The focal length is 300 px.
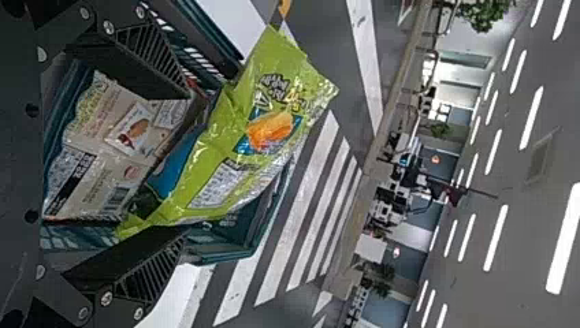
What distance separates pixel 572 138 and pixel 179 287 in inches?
201.60

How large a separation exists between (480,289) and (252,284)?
15.054 feet

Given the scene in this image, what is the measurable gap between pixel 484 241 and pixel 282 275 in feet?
15.171

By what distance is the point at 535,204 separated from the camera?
423.8 centimetres

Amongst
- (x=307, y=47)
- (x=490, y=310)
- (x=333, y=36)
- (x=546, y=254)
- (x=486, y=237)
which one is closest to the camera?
(x=307, y=47)

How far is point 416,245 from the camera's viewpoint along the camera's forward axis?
42.492 feet

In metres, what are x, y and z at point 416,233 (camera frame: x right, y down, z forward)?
(5.578, 3.118, 13.052)

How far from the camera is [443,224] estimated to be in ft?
37.327

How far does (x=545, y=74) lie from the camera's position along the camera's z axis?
18.562ft

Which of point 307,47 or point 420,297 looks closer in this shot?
point 307,47

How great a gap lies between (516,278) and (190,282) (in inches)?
194.98

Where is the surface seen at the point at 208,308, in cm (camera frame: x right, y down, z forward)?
(-60.9, 108.9, 220.1)

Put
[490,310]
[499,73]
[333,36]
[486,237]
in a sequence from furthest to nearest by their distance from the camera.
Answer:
1. [499,73]
2. [486,237]
3. [490,310]
4. [333,36]

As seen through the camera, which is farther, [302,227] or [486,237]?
[486,237]

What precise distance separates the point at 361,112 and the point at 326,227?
1920mm

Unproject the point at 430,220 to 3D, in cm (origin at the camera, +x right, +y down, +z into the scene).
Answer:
(615.4, 256.2, 1298.6)

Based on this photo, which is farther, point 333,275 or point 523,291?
point 333,275

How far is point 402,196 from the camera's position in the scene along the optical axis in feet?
30.109

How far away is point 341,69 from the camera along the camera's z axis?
3.212 m

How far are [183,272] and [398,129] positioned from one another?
822.6 cm

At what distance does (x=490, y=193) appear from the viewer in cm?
662.4

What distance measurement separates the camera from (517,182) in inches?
204.22

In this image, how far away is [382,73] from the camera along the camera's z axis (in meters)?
5.079
